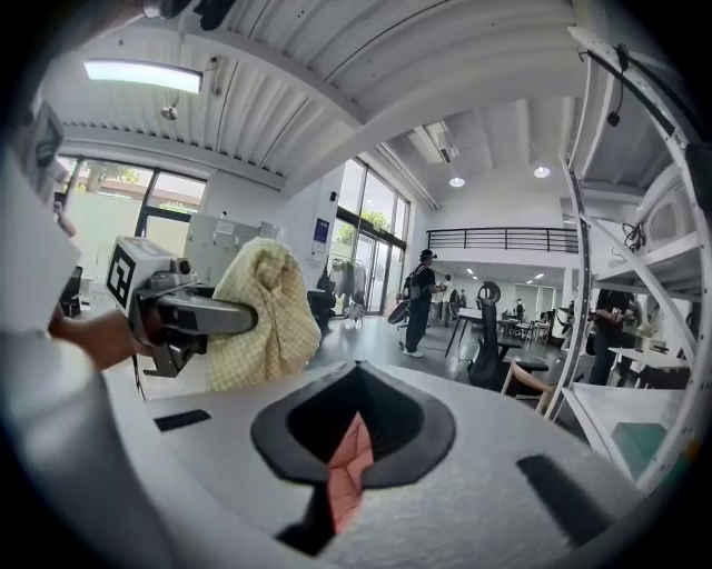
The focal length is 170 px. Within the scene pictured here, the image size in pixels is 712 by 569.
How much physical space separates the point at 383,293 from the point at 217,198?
16.576 feet

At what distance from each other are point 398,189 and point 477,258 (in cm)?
391.3

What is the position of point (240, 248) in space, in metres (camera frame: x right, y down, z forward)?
(-1.618, -0.419, 1.990)

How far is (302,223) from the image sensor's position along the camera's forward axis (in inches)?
120.63

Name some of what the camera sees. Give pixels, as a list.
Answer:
- cloth (261,317)
- pink seat (347,472)

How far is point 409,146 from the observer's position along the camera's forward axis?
4.340 metres

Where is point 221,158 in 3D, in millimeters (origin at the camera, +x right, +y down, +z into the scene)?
(-2107, -1853, 1792)

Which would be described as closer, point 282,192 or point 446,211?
point 282,192

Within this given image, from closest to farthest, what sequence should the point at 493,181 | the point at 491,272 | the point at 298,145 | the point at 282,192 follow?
the point at 298,145
the point at 282,192
the point at 493,181
the point at 491,272

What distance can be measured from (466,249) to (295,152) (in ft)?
21.112

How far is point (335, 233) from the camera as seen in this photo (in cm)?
404.3

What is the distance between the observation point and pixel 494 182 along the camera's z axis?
16.015 ft

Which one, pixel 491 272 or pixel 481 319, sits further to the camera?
pixel 491 272

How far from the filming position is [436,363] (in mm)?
2219

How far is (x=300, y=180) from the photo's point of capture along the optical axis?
7.285 ft

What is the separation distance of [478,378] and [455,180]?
629.7cm

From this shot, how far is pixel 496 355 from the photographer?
3.145 ft

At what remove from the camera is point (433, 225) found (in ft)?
22.705
